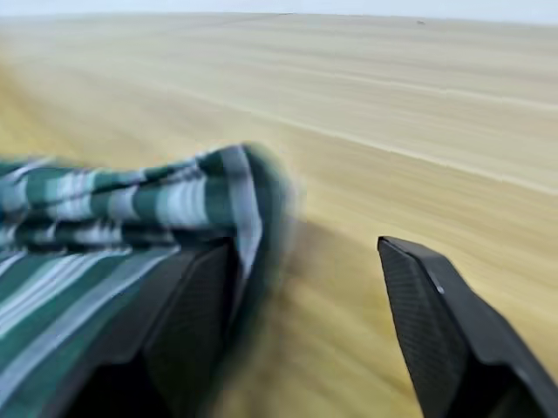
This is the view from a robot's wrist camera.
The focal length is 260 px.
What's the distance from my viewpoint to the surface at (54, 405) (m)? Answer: 0.045 m
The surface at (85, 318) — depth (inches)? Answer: 4.3 in
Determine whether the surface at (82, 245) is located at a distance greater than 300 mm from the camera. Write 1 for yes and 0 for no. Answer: 0
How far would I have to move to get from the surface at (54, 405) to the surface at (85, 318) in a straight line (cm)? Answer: 7.6 cm
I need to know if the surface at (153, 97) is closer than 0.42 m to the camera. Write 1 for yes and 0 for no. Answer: 1
